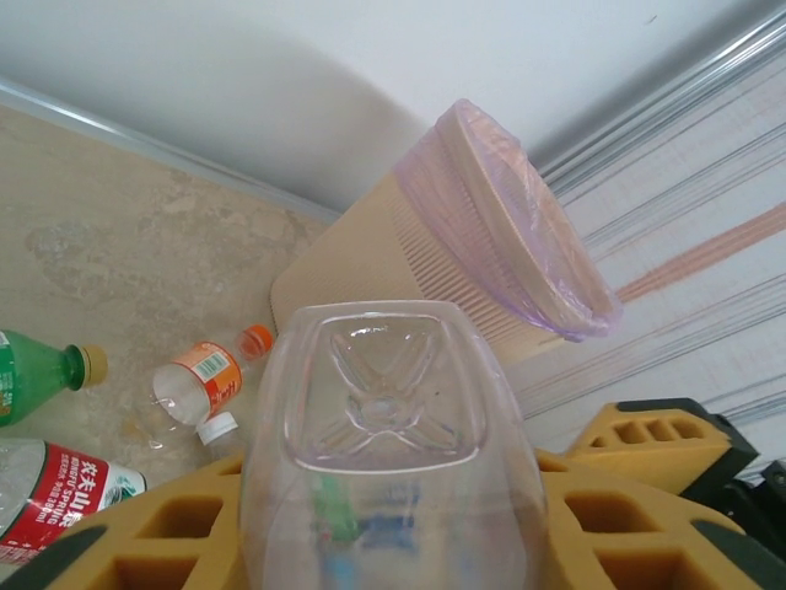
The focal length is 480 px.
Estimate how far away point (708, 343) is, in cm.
70.1
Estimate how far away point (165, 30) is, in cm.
52.0
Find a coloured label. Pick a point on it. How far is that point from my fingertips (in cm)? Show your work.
Where the fingertips would meet: at (392, 466), depth ≈ 9.4 cm
Coloured label: at (209, 361), depth ≈ 39.3 cm
Ahead = object depth - fingertip depth = 39.3 - 9.4 = 29.9 cm
Right of the fingertips ≈ -14.8 cm
Down from the fingertips ≈ 2.3 cm
Total distance = √(ahead² + right² + down²) = √(29.9² + (-14.8)² + 2.3²) = 33.4 cm
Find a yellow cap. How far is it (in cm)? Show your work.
Location: (96, 365)
Opposite edges: (93, 345), (96, 384)
Apparent size = √((96 - 93)² + (384 - 345)²) = 39 px
Actual size ≈ 2.8 cm
Distance from the camera = focal length · actual size / apparent size = 480 · 2.8 / 39 = 34.5 cm
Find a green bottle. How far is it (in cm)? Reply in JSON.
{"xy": [37, 369], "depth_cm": 29.9}
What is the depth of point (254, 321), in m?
0.536
